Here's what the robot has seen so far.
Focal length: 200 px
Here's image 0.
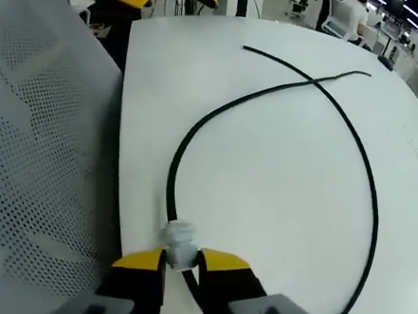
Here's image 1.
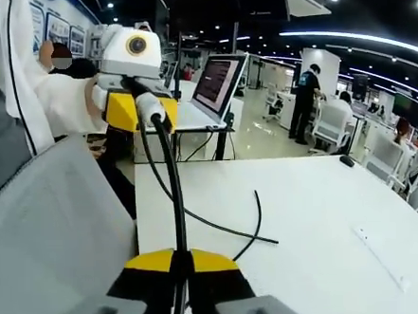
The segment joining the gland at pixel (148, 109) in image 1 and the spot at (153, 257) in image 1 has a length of 10.3 cm.
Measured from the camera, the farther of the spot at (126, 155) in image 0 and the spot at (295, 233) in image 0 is the spot at (126, 155) in image 0.
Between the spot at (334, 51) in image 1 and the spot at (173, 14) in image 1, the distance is 646.5 cm.
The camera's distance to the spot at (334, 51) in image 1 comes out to 481.7 cm.
